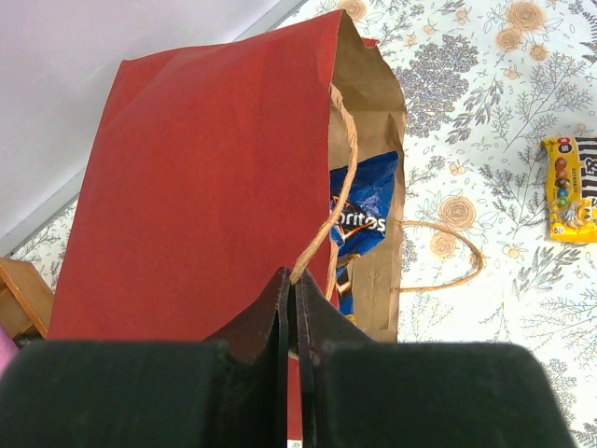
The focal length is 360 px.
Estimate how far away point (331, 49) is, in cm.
17.4
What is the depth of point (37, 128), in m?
0.38
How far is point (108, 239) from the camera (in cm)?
25.6
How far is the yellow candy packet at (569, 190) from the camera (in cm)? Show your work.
Actual size ≈ 11.4 cm
Edge pixels: (569, 137), (569, 241)
Apparent size = 241 − 137 = 104 px
Distance = focal length × actual size / apparent size = 360 × 11.4 / 104 = 39.5 cm
